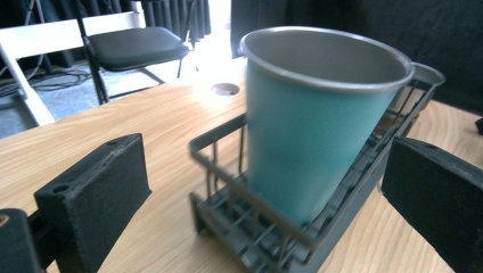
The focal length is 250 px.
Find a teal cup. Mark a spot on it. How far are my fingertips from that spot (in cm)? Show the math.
Where the fingertips would meet: at (262, 153), depth ≈ 11.4 cm
Teal cup: at (311, 118), depth ≈ 10.9 cm
Ahead = object depth - fingertip depth = 10.9 - 11.4 = -0.5 cm
Right of the fingertips ≈ 2.1 cm
Down from the fingertips ≈ -1.5 cm
Total distance = √(ahead² + right² + down²) = √((-0.5)² + 2.1² + (-1.5)²) = 2.6 cm
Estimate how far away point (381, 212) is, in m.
0.242
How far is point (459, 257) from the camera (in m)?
0.063
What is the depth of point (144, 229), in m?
0.215
